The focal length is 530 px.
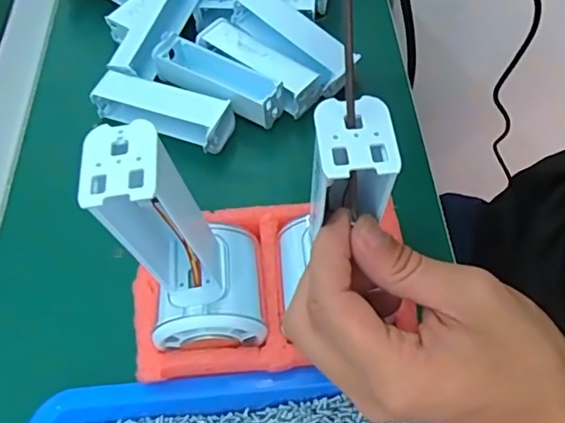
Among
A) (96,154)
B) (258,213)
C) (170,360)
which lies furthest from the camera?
(258,213)

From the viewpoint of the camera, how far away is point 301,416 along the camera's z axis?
27.7 centimetres

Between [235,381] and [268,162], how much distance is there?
16.5cm

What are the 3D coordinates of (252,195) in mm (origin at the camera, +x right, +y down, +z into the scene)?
(-22, -12, 379)

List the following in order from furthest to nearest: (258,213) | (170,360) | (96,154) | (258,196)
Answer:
(258,196), (258,213), (170,360), (96,154)

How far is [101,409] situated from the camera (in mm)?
275

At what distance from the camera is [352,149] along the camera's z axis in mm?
176

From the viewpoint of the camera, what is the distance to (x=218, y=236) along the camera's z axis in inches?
10.68

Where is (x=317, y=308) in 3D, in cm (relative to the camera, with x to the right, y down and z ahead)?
(1.2, 3.4, 18.6)

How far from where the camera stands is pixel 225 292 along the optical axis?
0.835 ft

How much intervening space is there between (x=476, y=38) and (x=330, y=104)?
39.8 centimetres

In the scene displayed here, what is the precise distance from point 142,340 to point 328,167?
0.154 metres

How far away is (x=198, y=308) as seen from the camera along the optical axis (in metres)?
0.250

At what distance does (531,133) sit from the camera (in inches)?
22.68

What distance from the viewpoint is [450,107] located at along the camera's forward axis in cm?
55.4

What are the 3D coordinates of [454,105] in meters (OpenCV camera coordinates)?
(0.179, -0.110, 0.553)

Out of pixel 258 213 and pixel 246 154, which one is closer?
pixel 258 213

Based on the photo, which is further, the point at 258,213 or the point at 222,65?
the point at 222,65

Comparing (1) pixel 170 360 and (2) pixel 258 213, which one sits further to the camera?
(2) pixel 258 213

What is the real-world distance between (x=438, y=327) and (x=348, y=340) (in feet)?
0.114

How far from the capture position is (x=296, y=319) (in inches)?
7.94

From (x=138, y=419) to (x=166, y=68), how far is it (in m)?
0.250
